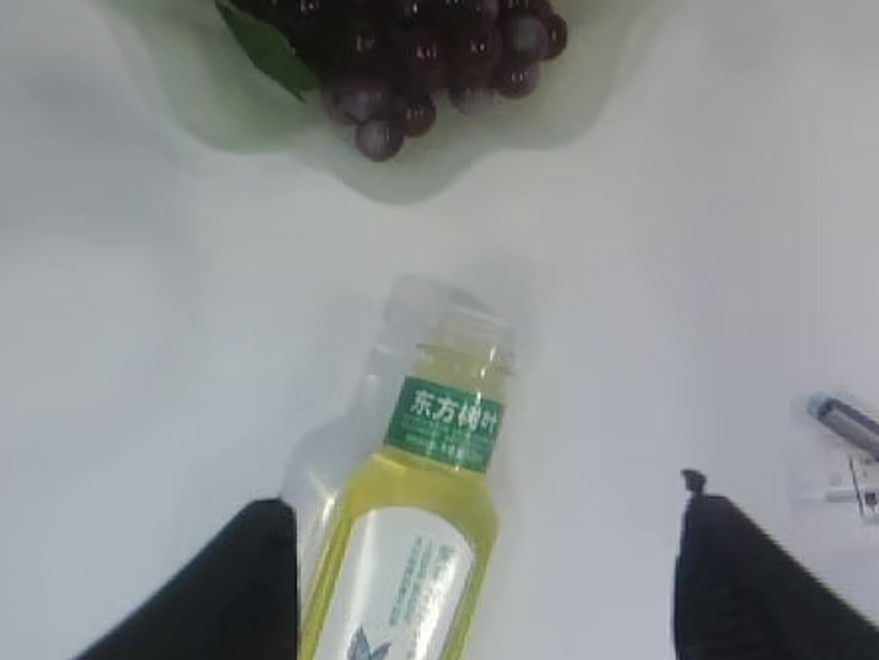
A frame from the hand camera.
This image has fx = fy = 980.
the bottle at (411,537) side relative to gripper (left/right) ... left
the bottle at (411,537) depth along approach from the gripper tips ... 0.186m
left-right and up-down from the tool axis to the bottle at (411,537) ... 0.024m left, 0.122m down
